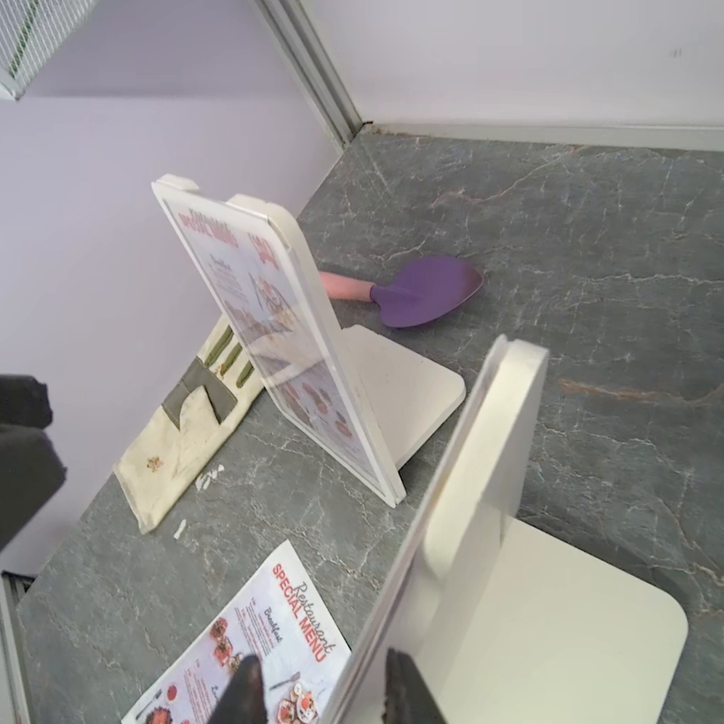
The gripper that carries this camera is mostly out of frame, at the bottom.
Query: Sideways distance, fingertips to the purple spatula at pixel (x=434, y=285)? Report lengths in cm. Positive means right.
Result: +9.4
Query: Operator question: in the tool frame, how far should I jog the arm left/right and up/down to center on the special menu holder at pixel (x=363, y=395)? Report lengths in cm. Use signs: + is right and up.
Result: (+2.2, -2.6)
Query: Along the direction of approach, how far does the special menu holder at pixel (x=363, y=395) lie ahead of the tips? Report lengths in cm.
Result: 19.0
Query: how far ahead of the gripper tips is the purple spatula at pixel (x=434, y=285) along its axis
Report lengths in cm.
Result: 35.6
